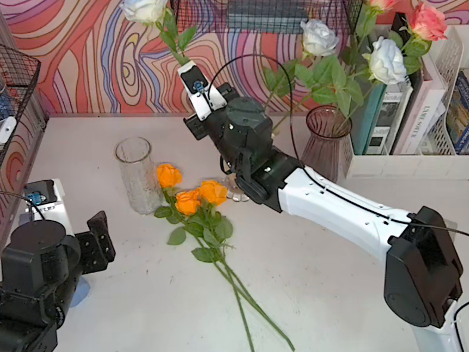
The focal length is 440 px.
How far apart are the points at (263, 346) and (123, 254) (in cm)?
36.0
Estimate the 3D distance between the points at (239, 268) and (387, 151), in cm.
44.2
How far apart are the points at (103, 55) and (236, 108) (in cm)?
62.2
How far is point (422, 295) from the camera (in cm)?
51.6
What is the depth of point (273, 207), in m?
0.662
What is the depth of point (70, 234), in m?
0.598
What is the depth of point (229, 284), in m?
0.916
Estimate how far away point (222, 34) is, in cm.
108.7
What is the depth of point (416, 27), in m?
0.778
